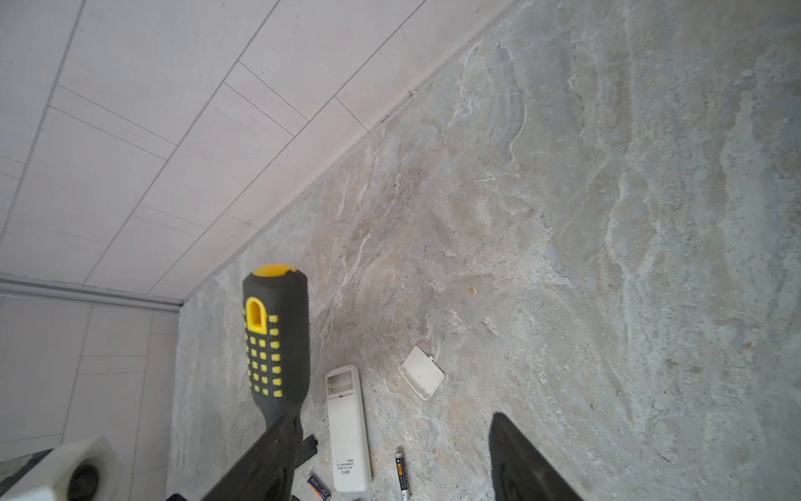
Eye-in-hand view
Which side of centre would the handle appear on in a copy of this photo wrongly mirrored left-to-right twice, left or right? left
A list sorted from nearest to farthest from the camera puts the white remote control before the handle. Is that order wrong or correct? wrong
If a vertical line through the gripper splits the frame and I delete the piece lacking the white remote control, is it the left or right piece that gets deleted? right
If this photo were mirrored horizontally, on which side of the gripper would the white remote control appear, right or left? right
From the viewpoint of someone looking back toward the camera, is the handle on their right or left? right
Assuming the handle and the white remote control were identical in real size, which would cover more pixels, the white remote control or the handle? the handle
